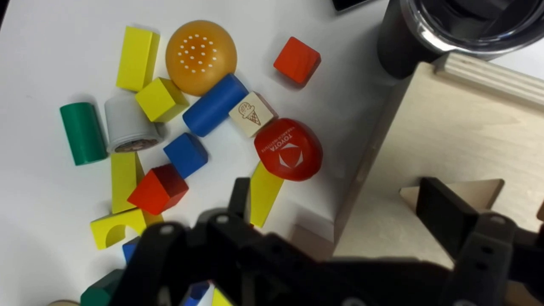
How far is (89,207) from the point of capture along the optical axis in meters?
0.34

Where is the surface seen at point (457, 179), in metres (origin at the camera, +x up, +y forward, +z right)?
(-0.013, 0.154, 0.090)

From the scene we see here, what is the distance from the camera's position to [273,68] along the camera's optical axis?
0.29 metres

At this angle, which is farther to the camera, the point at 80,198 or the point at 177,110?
the point at 80,198

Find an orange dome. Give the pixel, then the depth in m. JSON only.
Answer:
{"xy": [200, 58], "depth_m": 0.279}

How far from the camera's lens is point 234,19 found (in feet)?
0.95

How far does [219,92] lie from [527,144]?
21.6 centimetres

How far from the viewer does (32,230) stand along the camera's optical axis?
1.169 feet

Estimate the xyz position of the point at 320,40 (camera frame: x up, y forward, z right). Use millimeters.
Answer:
(102, 279, 41)

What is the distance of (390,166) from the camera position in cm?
16.0

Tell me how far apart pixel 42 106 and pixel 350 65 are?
324 millimetres

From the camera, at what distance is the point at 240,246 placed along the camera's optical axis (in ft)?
0.31

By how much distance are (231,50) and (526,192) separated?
0.785ft

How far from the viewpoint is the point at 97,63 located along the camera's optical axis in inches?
12.56

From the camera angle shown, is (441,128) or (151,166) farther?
(151,166)

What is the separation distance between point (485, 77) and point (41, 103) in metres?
0.40

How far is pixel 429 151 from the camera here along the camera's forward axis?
0.508ft

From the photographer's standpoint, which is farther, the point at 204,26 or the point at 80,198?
the point at 80,198
